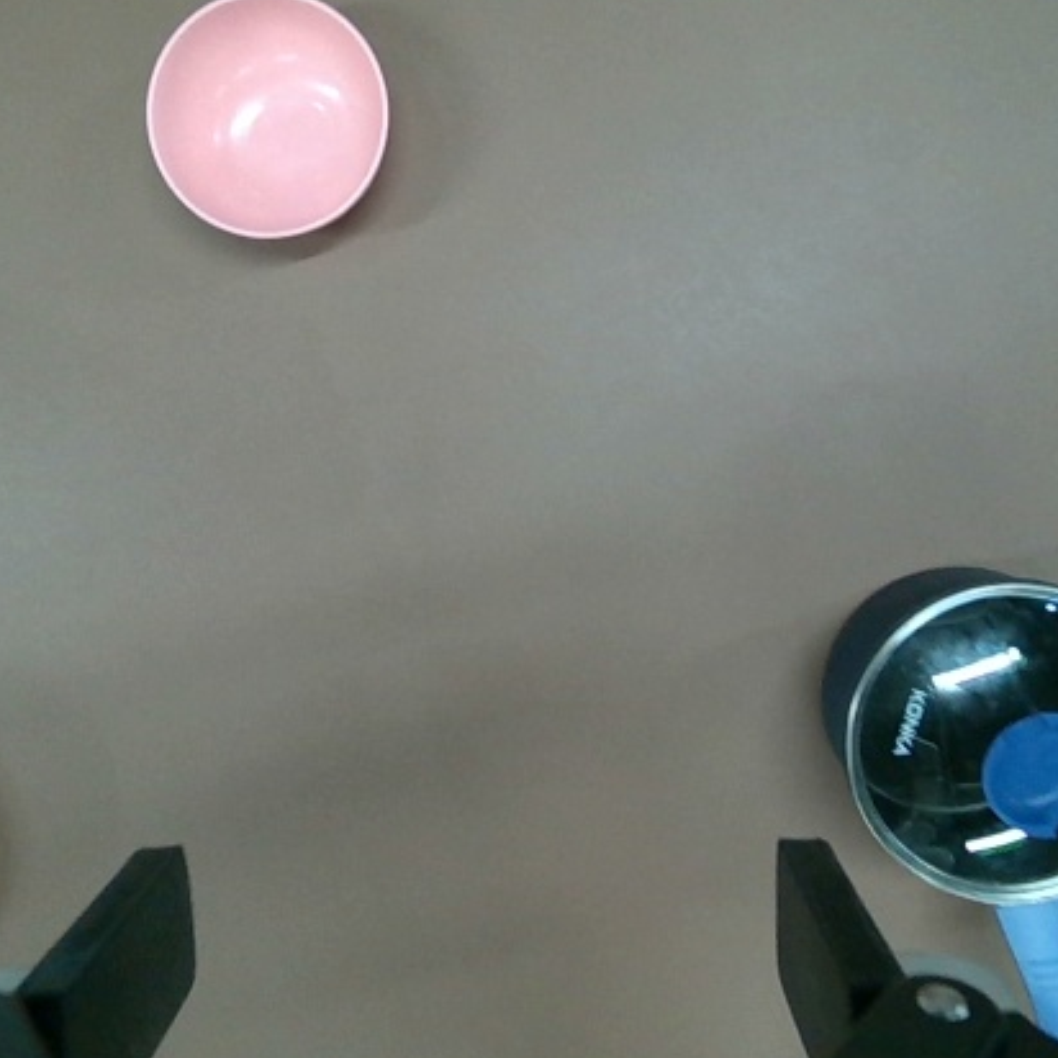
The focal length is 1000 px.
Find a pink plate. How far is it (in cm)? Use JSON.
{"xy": [268, 109], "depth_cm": 59.1}
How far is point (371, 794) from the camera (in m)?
0.63
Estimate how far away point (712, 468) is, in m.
0.60
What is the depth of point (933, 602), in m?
0.53
